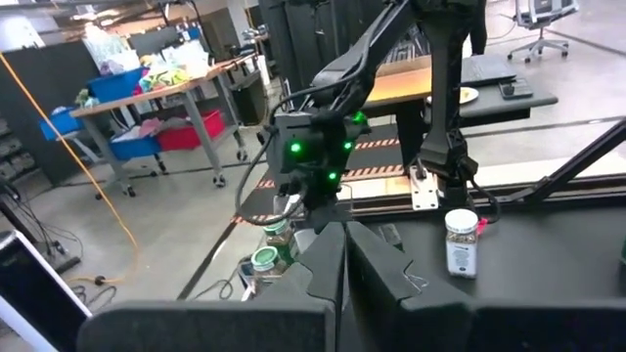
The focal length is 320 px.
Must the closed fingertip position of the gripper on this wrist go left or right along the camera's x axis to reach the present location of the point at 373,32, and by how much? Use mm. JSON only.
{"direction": "right", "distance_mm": 68}

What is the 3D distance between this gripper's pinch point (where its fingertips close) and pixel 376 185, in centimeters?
70.5

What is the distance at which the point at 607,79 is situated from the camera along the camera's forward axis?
2.976m

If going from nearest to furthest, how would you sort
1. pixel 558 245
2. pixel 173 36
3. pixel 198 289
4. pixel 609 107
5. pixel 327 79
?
1. pixel 327 79
2. pixel 558 245
3. pixel 198 289
4. pixel 609 107
5. pixel 173 36

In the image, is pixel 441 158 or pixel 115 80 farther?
pixel 115 80

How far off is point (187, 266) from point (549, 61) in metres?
4.498

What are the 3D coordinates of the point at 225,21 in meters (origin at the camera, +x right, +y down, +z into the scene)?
(-1.424, -2.491, 4.960)

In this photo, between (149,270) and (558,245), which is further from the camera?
(149,270)

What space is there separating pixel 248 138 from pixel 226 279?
2313mm

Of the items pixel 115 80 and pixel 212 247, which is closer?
pixel 212 247

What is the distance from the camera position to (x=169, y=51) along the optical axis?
9.137 ft

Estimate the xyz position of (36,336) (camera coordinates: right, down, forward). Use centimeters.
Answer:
(-87.5, 49.5, 98.4)

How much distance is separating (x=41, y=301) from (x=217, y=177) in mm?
2122

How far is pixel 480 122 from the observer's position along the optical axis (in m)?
0.945

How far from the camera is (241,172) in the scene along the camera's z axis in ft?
10.550

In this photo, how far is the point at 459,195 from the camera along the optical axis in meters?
0.631

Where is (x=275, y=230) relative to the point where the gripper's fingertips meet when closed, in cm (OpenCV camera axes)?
(-8.2, 7.2, 45.6)

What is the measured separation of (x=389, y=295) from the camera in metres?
0.061

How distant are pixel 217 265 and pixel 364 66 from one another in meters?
1.908

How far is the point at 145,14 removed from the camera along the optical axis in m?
4.853

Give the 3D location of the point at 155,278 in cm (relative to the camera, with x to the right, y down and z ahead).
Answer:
(-107.4, 66.2, 210.1)

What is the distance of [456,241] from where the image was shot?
1.568 ft

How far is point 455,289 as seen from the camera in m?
0.061

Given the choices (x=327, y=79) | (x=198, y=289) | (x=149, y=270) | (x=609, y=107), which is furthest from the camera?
(x=609, y=107)

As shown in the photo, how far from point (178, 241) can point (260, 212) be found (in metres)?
0.667

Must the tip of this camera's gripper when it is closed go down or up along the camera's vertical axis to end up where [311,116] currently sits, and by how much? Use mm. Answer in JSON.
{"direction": "up", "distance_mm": 100}

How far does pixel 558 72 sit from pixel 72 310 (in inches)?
176.61
